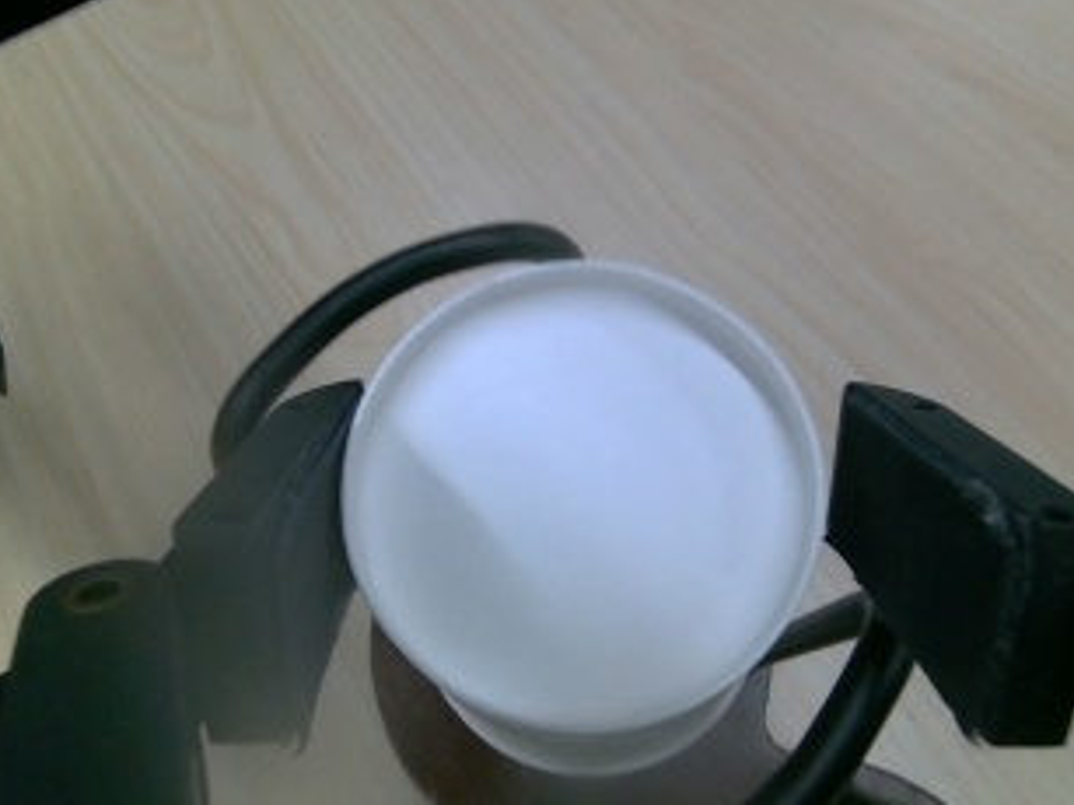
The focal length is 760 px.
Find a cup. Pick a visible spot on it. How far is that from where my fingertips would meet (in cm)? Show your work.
Where the fingertips would meet: pixel (593, 442), depth ≈ 11.2 cm
Cup: pixel (582, 498), depth ≈ 9.3 cm
Forward = object depth − fingertip depth = 9.3 − 11.2 = -1.9 cm
Right of the fingertips ≈ -0.3 cm
Down from the fingertips ≈ 0.6 cm
Straight-line distance = √(forward² + right² + down²) = √((-1.9)² + (-0.3)² + 0.6²) = 2.0 cm
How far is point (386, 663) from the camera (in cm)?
20.5
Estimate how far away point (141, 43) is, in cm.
32.8
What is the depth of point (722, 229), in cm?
26.2
